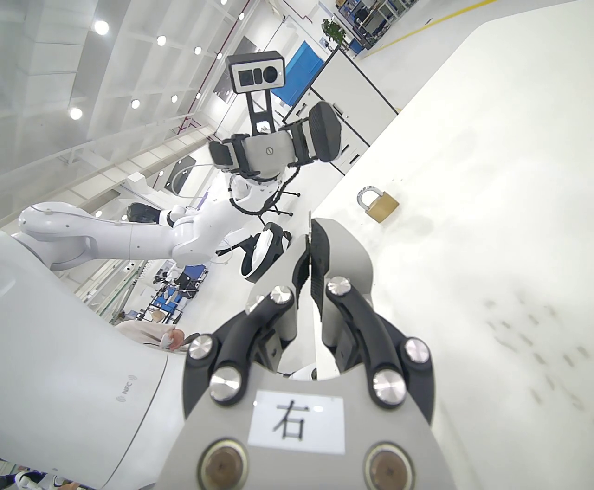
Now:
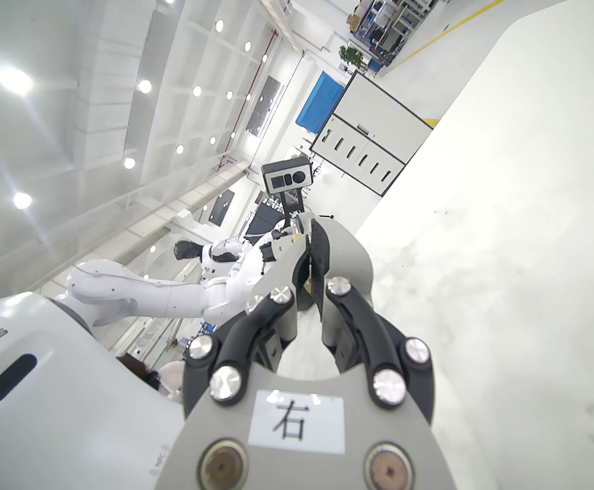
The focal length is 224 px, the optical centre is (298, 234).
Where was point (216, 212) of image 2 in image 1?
[174, 179]
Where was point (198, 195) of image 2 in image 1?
[154, 158]
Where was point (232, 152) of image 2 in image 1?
[196, 115]
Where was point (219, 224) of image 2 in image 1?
[176, 193]
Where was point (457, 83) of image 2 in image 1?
[427, 78]
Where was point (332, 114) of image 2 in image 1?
[309, 88]
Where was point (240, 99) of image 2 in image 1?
[210, 56]
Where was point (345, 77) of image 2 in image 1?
[324, 53]
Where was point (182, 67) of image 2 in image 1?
[146, 11]
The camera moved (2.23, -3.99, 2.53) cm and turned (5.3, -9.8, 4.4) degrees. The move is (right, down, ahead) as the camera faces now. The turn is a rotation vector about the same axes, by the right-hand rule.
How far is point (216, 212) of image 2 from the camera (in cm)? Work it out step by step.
Match in image 1: (174, 179)
Lens distortion: small
Without the rotation = (174, 179) rotated by (-5.3, 9.8, -4.4) degrees = (219, 211)
Shift in x = 219 − 216 = 3 px, too small to triangulate
Depth ≈ 588.1 cm
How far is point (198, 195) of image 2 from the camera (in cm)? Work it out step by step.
Match in image 1: (154, 158)
Lens distortion: too large to triangulate
Depth ≈ 541.9 cm
